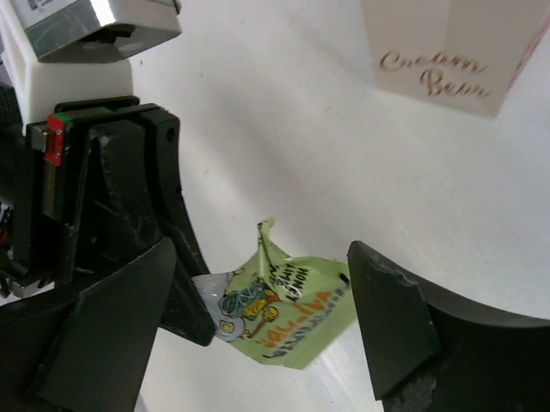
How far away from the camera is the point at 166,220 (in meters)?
0.180

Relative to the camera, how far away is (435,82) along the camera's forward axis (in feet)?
0.940

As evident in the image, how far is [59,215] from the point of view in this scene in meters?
0.148

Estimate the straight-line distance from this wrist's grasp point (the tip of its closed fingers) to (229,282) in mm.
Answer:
40

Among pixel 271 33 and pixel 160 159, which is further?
pixel 271 33

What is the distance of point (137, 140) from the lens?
15.2cm

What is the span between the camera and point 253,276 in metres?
0.172

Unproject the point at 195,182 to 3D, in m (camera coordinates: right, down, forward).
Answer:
(-0.094, -0.034, 0.395)

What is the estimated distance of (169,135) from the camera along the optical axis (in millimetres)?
177

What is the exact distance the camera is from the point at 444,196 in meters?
0.298

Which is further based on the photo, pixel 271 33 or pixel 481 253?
pixel 271 33

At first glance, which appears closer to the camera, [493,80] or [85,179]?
[85,179]

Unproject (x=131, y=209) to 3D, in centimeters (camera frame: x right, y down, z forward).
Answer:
(-6.6, -0.1, 15.5)

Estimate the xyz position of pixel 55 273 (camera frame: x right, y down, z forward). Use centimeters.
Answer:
(-11.2, 3.2, 17.0)

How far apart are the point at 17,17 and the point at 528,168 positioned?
0.345 m

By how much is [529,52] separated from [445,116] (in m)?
0.088

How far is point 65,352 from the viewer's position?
74 millimetres

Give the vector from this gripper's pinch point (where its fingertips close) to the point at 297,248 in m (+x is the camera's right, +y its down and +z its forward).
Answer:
(0.029, 0.021, 0.188)

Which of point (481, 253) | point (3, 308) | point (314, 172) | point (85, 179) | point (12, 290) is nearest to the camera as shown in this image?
point (3, 308)

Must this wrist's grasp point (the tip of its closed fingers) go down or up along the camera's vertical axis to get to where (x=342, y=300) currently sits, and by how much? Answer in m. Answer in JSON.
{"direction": "down", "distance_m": 0.030}

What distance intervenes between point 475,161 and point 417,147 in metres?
0.051

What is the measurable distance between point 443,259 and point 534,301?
7.1 centimetres

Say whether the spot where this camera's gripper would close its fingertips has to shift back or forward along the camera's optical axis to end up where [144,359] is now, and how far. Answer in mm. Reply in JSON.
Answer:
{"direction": "back", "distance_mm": 32}

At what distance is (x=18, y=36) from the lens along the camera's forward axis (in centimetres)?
11.8

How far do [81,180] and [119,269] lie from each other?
6.4 centimetres

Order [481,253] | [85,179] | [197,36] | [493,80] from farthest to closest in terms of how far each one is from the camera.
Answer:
[197,36] → [481,253] → [493,80] → [85,179]

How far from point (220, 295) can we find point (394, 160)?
0.222 metres
